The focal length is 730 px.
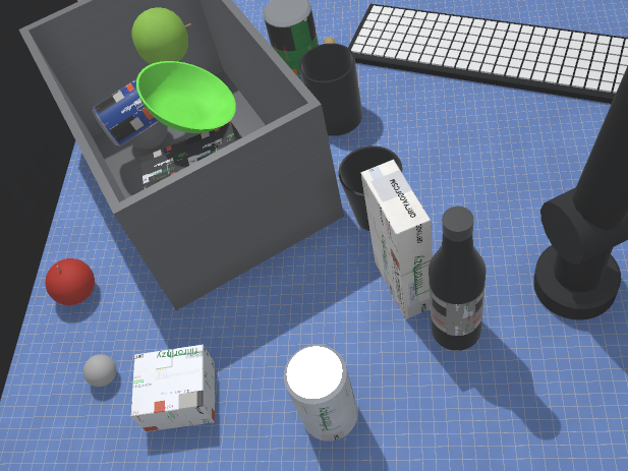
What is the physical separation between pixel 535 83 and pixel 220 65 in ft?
1.633

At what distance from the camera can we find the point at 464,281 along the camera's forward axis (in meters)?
0.751

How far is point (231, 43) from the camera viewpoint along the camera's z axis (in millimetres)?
1044

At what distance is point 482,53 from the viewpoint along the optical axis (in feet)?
3.677

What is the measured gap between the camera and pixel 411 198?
2.537 feet

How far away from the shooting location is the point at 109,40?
1.062 m

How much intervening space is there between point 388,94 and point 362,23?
6.14 inches

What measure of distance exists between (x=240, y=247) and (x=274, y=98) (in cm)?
20.6

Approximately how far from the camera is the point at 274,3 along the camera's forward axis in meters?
1.116

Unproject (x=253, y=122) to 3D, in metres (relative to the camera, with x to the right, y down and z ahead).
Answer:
(-0.093, -0.175, 1.131)

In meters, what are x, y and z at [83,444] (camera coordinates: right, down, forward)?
(-0.276, 0.250, 0.879)

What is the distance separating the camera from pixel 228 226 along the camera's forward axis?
89.7cm

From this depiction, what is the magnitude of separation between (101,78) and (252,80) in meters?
0.241

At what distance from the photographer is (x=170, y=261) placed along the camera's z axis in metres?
0.889

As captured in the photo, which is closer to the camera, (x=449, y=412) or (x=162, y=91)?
(x=449, y=412)

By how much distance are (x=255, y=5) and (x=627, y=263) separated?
0.767 m

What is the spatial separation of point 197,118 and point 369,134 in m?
0.270

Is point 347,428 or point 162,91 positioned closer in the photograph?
point 347,428

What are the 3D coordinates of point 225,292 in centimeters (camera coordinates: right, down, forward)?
(-11.7, 7.5, 96.9)

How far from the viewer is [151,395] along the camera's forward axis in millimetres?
843
